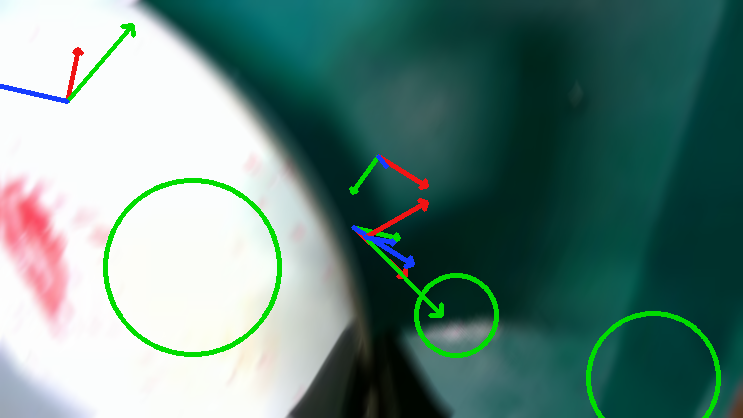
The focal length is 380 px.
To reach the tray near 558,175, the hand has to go right.
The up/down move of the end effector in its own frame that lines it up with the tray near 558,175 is 4.4 cm up.
